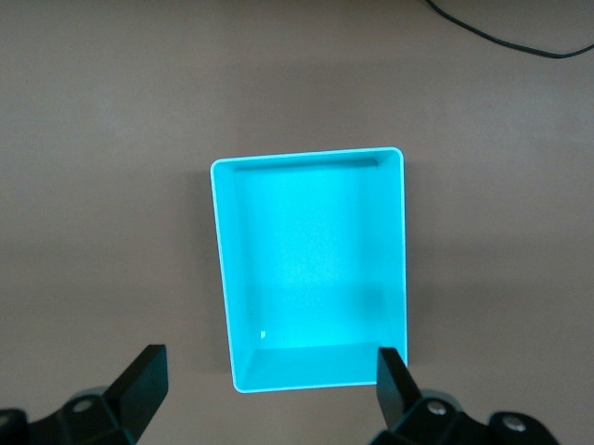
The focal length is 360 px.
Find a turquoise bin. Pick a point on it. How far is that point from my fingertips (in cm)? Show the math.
Where the fingertips would meet: pixel (275, 354), depth ≈ 16.4 cm
Turquoise bin: pixel (310, 222), depth ≈ 55.8 cm
Ahead = object depth − fingertip depth = 55.8 − 16.4 = 39.4 cm
Right of the fingertips ≈ 2.8 cm
Down from the fingertips ≈ -6.1 cm
Distance = √(ahead² + right² + down²) = √(39.4² + 2.8² + (-6.1)²) = 40.0 cm
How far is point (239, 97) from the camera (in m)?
0.533
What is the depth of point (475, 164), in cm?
54.7
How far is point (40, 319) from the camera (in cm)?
58.5
